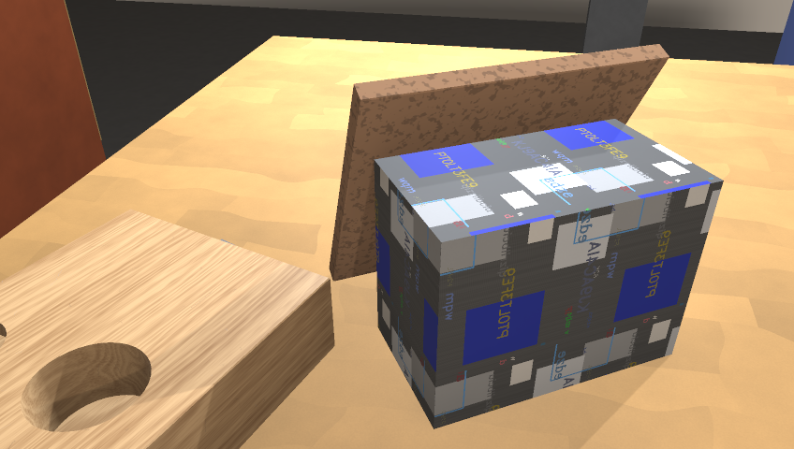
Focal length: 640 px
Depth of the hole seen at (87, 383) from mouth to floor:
30mm
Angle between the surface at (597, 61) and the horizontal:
26°
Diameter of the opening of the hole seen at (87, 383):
46mm
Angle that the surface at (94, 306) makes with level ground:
0°
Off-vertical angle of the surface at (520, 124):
26°
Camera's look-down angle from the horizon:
32°
